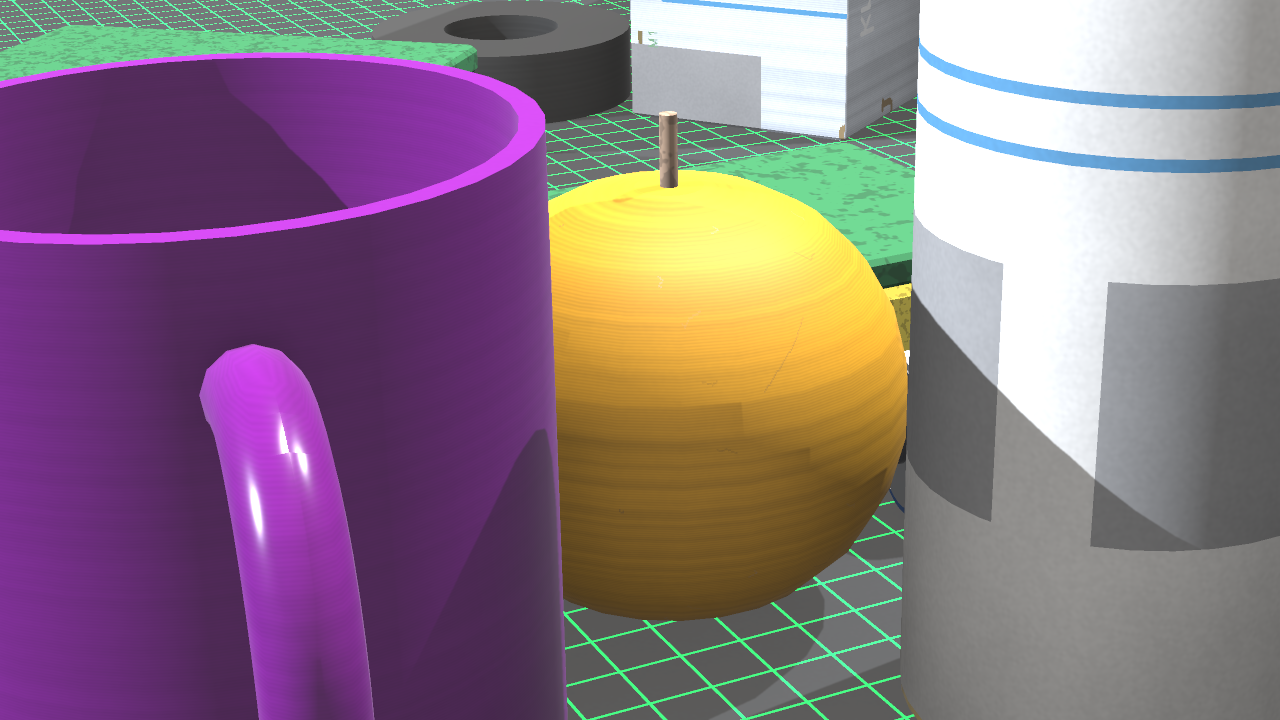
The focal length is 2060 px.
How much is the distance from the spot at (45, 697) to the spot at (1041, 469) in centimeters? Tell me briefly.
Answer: approx 11.1cm
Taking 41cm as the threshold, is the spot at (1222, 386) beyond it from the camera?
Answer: no
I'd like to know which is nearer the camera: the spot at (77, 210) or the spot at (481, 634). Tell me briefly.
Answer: The spot at (481, 634) is the nearer one.
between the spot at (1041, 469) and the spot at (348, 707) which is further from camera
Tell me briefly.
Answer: It would be the spot at (1041, 469).
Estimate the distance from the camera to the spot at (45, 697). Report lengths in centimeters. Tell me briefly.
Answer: I'd say 21.3cm.
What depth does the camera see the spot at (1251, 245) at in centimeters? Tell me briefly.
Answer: About 21.9cm.
